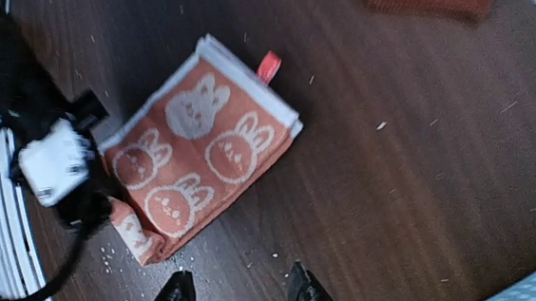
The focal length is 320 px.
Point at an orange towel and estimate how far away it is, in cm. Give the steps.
Position in the image: (214, 129)
Endpoints: (117, 229), (258, 79)
Span in the image = √((258 - 117)² + (229 - 79)²) = 206 px
Physical span ≈ 19.0 cm
Depth = focal length · physical span / span in the image = 320 · 19.0 / 206 = 29.5 cm
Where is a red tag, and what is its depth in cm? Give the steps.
Position in the image: (271, 64)
Endpoints: (261, 78), (276, 55)
Span in the image = √((276 - 261)² + (78 - 55)²) = 27 px
Physical span ≈ 2.6 cm
Depth = focal length · physical span / span in the image = 320 · 2.6 / 27 = 30.8 cm
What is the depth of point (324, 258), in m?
0.257
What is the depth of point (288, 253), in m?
0.265
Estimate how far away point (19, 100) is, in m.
0.201
